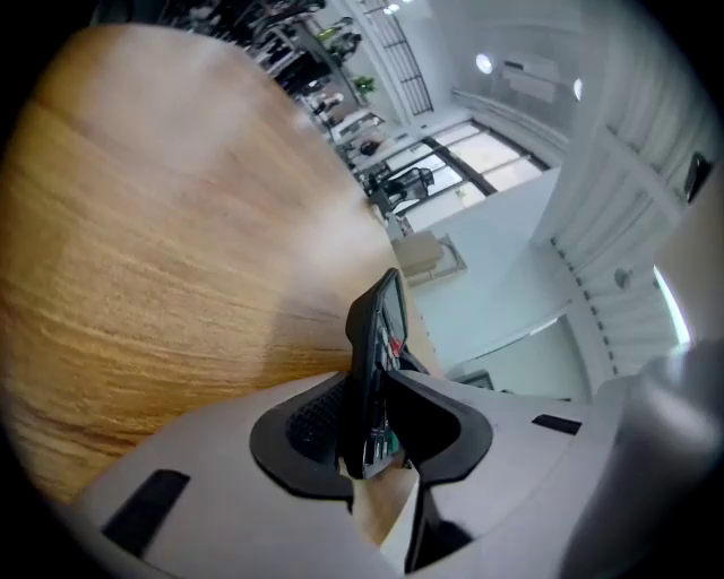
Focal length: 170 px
Question: Estimate how far from the lens the point at [384, 267] is. Use metres.
Answer: Approximately 0.47 m

Question: Which is the more distant of the point at [462, 138] and the point at [436, 340]?
Answer: The point at [462, 138]

Question: How far does the camera sit from the point at [482, 314]? Use metres.
Answer: Approximately 2.21 m

Question: What's the distance from my viewpoint to the point at [439, 328]? Use metres.
Answer: Approximately 2.43 m

Question: How long would a straight line from the point at [519, 257] to the point at [438, 323] be? Use metres.
Answer: Approximately 1.66 m

Question: From this vantage point, how far off is the point at [438, 323]? Use metres.
Answer: Approximately 2.46 m

Question: i need the depth for the point at [519, 257]
Use metres.
Answer: Approximately 2.11 m

